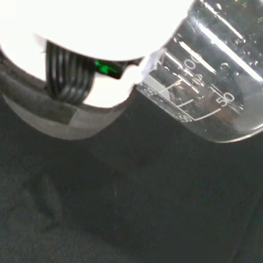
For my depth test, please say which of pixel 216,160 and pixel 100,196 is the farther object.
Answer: pixel 216,160
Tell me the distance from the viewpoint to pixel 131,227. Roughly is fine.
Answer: approx. 302mm
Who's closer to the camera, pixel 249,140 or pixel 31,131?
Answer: pixel 31,131
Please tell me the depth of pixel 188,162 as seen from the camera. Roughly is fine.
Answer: approx. 324mm
